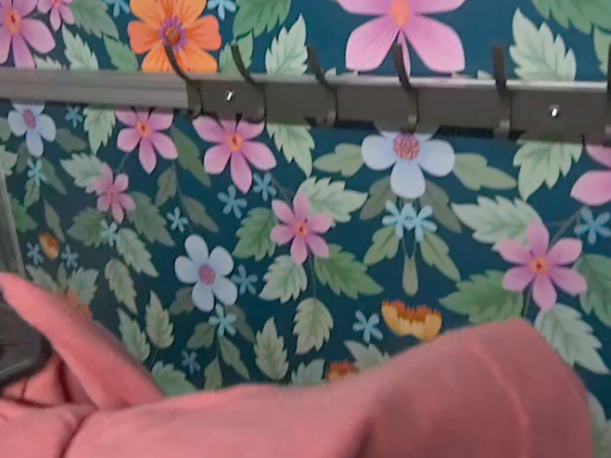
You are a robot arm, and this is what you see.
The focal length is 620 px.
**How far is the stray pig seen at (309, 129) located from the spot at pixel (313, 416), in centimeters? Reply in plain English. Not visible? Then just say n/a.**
n/a

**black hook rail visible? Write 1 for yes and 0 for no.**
1

